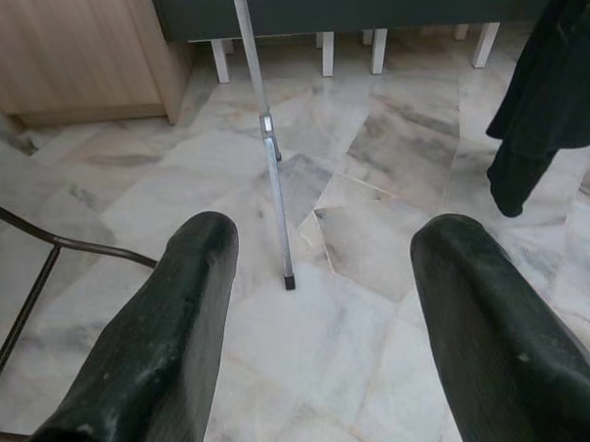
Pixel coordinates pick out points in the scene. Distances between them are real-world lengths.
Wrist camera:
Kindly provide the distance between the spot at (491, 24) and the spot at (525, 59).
27.0 in
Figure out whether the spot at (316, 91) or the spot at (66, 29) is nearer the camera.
the spot at (66, 29)
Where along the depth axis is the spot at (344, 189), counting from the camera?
42.8 in
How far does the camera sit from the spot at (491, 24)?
52.6 in
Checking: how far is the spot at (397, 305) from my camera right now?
33.5 in
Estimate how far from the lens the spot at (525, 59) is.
30.9 in
